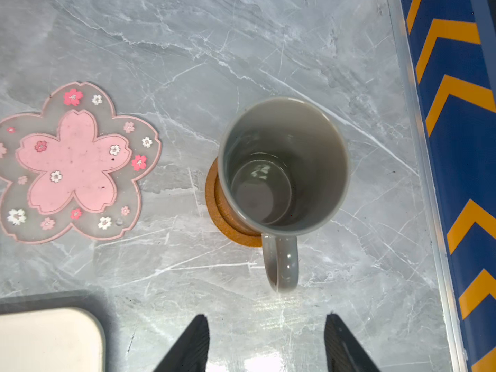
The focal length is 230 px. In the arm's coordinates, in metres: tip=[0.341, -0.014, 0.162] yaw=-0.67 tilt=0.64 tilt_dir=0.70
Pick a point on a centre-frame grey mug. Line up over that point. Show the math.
Centre-frame grey mug: pixel (284, 161)
Where the gripper would land: (242, 270)
Error right in the image ≈ 0.040 m
Error up in the image ≈ 0.103 m
Image right, in the arm's axes = (cos(yaw), sin(yaw)) = (cos(-0.67), sin(-0.67)) = (0.784, -0.621)
Image up, in the arm's axes = (-sin(yaw), cos(yaw)) = (0.621, 0.784)
Move = error right · image right + error up · image up = 0.040 · (0.784, -0.621) + 0.103 · (0.621, 0.784) = (0.095, 0.056) m
New position = tip + move = (0.341, -0.014) + (0.095, 0.056) = (0.436, 0.042) m
Distance to move = √(0.095² + 0.056²) = 0.110 m
Lined up already (within 0.02 m)? 0.110 ≥ 0.02, so no
